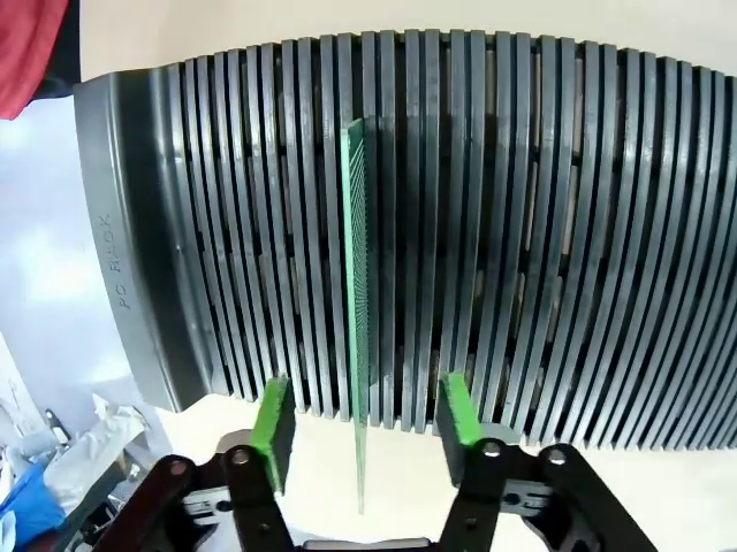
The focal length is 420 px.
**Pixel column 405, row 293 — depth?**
171 mm

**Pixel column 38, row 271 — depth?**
1557 mm

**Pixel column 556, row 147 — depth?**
134 mm

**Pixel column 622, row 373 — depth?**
157 mm

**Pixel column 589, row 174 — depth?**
131 mm

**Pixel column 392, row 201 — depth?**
155 mm

